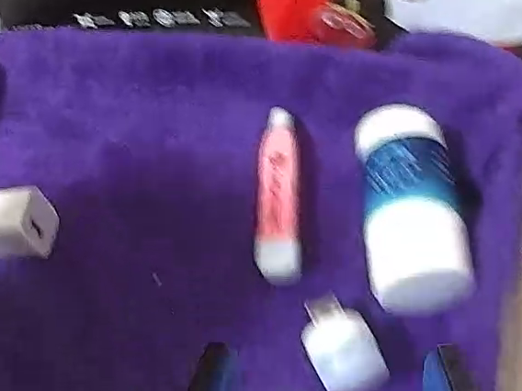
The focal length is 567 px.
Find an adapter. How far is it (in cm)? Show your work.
Position in the image: (344, 350)
Opposite edges: (311, 364), (371, 331)
Apparent size = √((371 - 311)² + (364 - 331)²) = 68 px
Physical size ≈ 2.3 cm
Depth = focal length · physical size / apparent size = 567 · 2.3 / 68 = 19.2 cm
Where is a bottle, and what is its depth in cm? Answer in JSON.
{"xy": [412, 208], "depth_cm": 19.8}
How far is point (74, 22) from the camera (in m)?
0.338
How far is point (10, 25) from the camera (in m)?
0.350
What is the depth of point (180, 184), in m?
0.263
